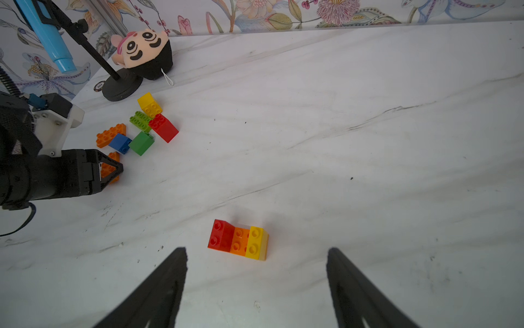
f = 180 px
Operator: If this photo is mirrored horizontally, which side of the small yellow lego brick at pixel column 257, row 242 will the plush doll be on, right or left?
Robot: right
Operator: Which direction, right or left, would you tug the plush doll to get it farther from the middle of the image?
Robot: left
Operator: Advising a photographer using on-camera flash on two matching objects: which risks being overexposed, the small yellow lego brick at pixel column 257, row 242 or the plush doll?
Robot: the small yellow lego brick
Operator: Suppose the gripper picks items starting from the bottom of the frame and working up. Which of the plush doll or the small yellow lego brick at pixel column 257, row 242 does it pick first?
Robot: the small yellow lego brick
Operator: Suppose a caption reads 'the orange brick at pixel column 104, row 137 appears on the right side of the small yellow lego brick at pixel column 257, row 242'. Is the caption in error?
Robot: yes
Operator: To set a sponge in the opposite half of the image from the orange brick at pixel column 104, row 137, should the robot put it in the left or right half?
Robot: right
